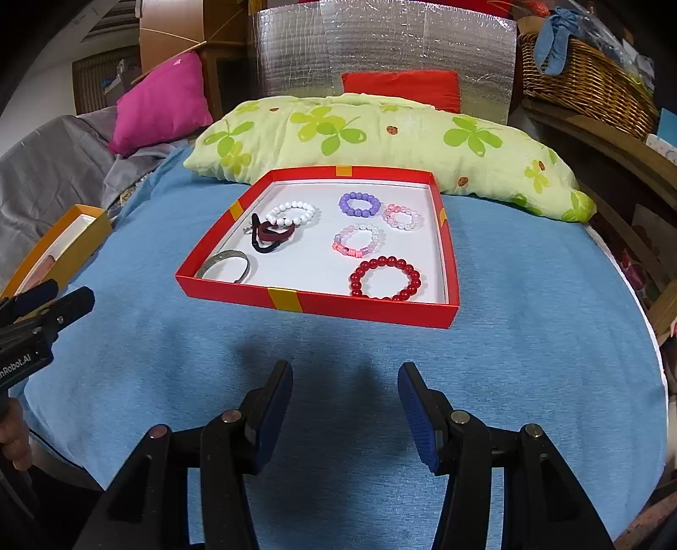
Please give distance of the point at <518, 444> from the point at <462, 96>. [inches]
roughly 40 inches
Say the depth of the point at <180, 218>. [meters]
roughly 0.37 meters
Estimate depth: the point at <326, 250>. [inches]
roughly 11 inches
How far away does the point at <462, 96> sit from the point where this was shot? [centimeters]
roughly 64 centimeters
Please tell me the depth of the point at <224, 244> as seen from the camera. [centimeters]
roughly 29 centimeters
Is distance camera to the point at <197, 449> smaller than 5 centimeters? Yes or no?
no
